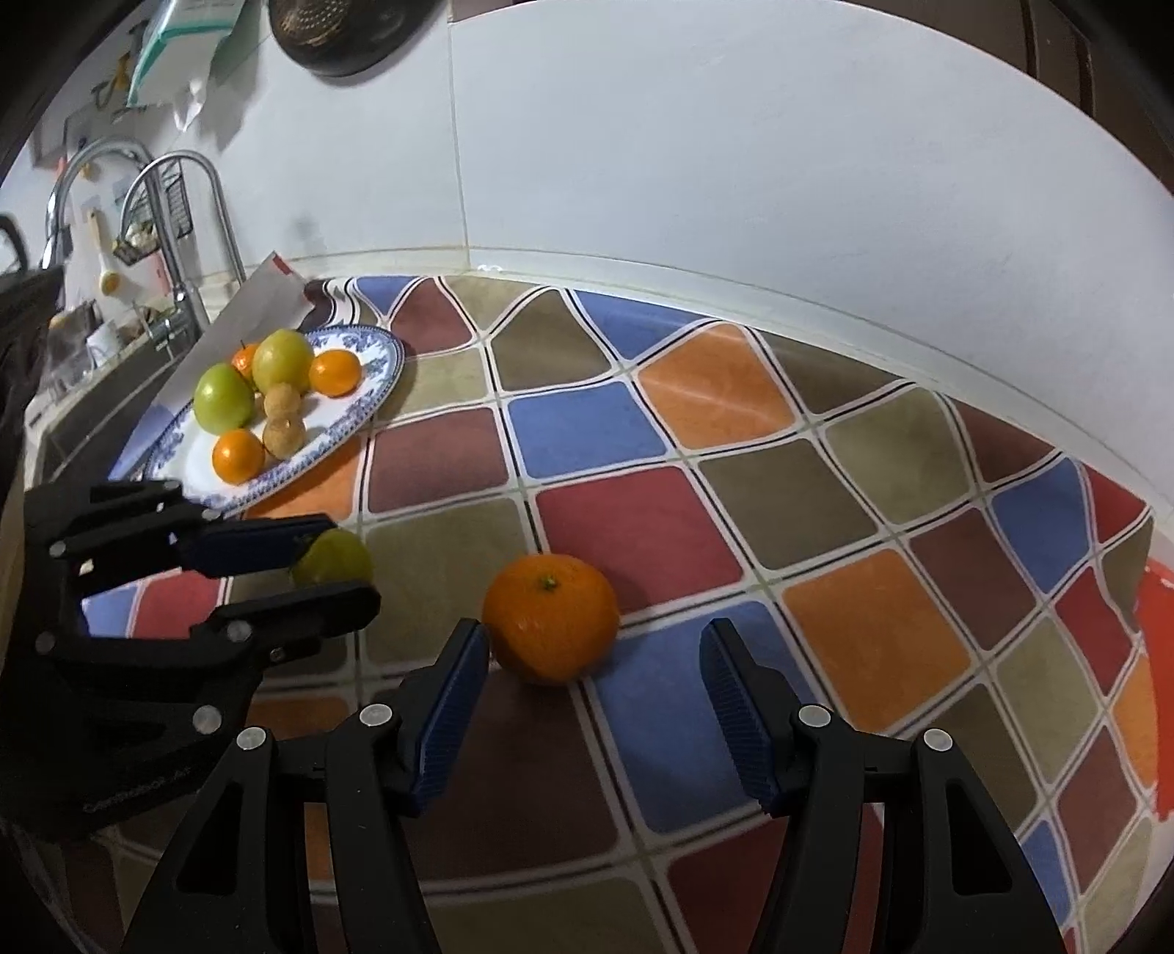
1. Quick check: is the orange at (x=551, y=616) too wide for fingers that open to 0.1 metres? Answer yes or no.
No.
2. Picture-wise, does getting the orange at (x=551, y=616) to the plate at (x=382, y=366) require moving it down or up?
Up.
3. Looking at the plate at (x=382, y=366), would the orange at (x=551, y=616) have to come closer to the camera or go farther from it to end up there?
Farther.
